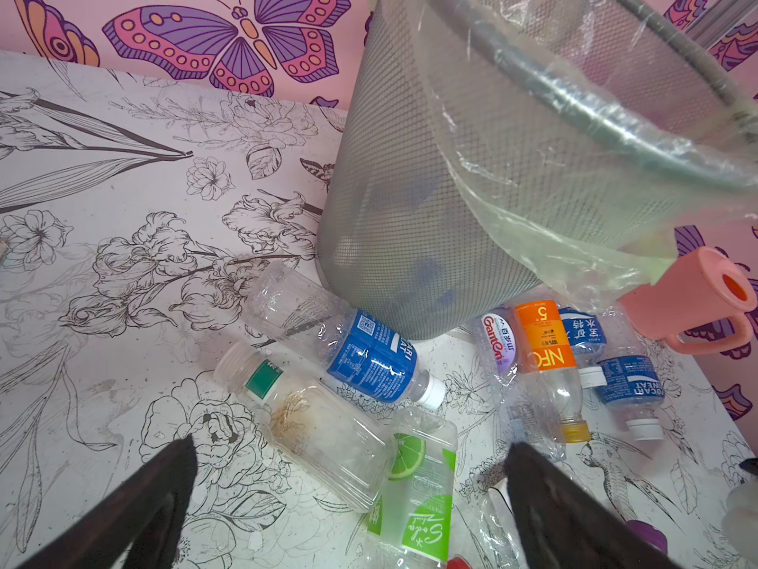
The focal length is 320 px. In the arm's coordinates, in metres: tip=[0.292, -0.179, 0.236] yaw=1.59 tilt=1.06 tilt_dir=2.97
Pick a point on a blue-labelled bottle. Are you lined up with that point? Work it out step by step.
Blue-labelled bottle: pixel (369, 360)
Spot straight below the gripper: (269, 482)
Gap right in the image ≈ 0.070 m
Gap up in the image ≈ 0.088 m
Image right, in the arm's axes = (cos(yaw), sin(yaw)) = (cos(1.59), sin(1.59)) = (-0.019, 1.000)
Image up, in the arm's axes = (-sin(yaw), cos(yaw)) = (-1.000, -0.019)
Move = gap right × image right + gap up × image up = 0.070 × (-0.019, 1.000) + 0.088 × (-1.000, -0.019) = (-0.089, 0.068) m
New position = tip + move = (0.292, -0.179) + (-0.089, 0.068) = (0.203, -0.111) m
Length of the move = √((-0.089)² + 0.068²) = 0.112 m
Lined up (within 0.02 m)? 0.112 ≥ 0.02, so no
